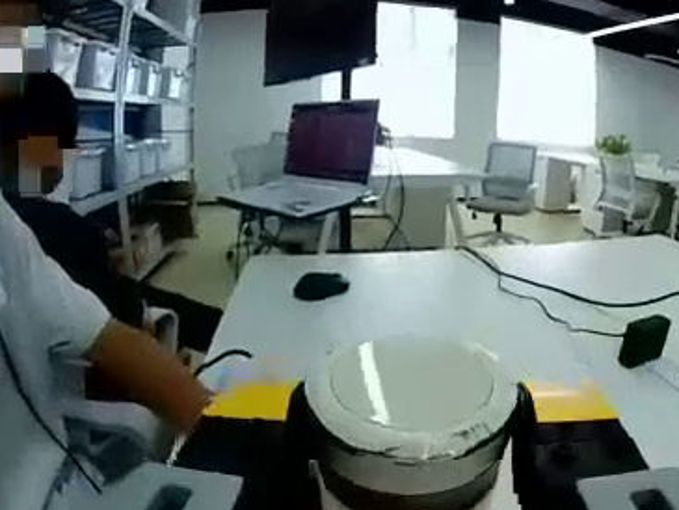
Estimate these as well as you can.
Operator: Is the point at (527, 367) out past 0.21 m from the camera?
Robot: Yes
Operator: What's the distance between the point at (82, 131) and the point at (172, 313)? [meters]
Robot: 1.724 m
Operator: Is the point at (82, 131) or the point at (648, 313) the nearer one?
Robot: The point at (648, 313)
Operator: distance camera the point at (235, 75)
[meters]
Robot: 4.366 m
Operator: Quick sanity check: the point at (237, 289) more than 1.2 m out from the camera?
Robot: No
